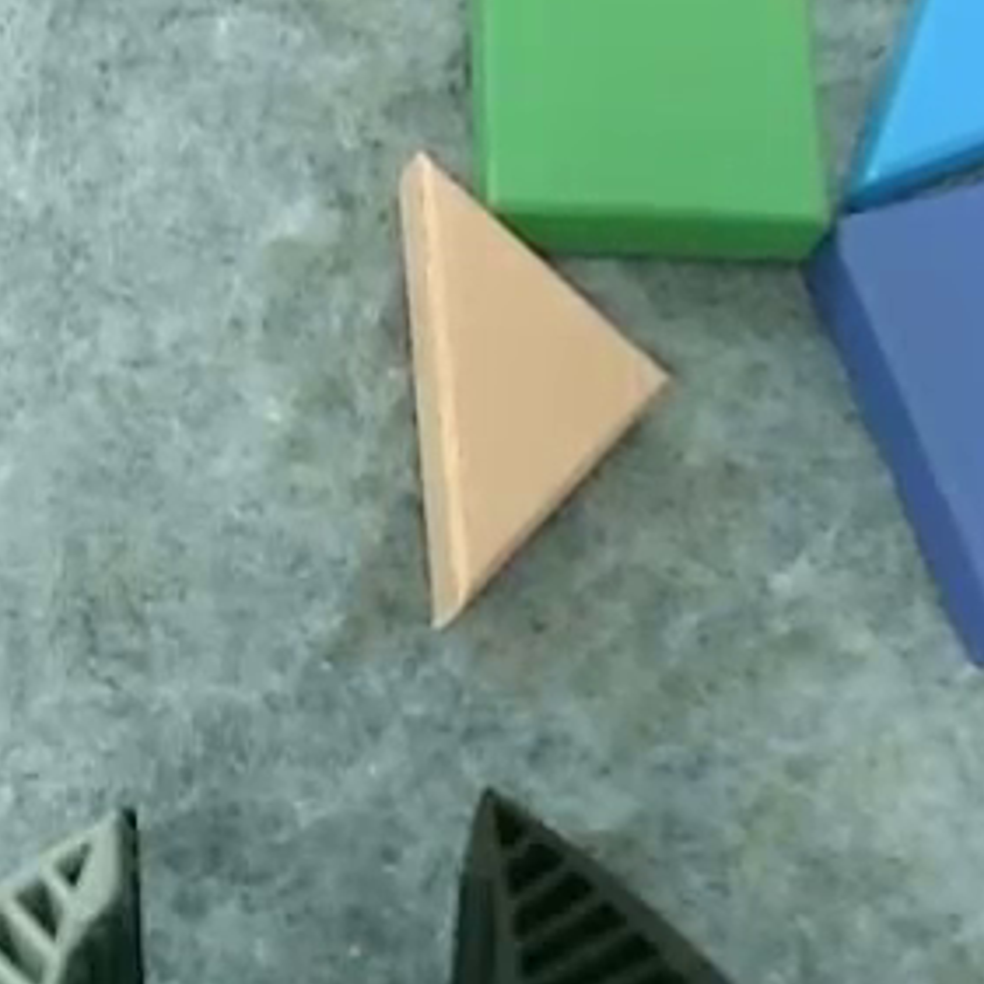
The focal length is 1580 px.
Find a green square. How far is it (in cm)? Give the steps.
Location: (642, 47)
Edge pixels: (474, 89), (814, 89)
Size in pixels = 814 − 474 = 340 px
Physical size ≈ 3.5 cm
Distance from the camera = focal length × physical size / size in pixels = 1580 × 3.5 / 340 = 16.3 cm
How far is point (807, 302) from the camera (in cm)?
16.9
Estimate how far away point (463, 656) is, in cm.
15.6
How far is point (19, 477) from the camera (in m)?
0.156
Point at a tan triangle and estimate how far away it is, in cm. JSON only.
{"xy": [523, 379], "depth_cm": 15.3}
